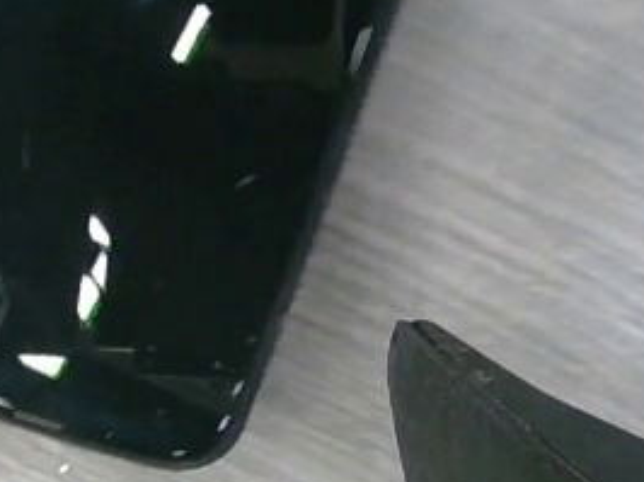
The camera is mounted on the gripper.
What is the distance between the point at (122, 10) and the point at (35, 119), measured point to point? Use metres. 0.024 metres
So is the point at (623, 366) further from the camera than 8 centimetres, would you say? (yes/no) Yes
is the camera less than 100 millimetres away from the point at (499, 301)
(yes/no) No
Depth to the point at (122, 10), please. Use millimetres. 157 millimetres
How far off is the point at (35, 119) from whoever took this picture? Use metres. 0.161 metres
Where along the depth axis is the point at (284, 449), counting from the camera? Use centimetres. 19.1 centimetres
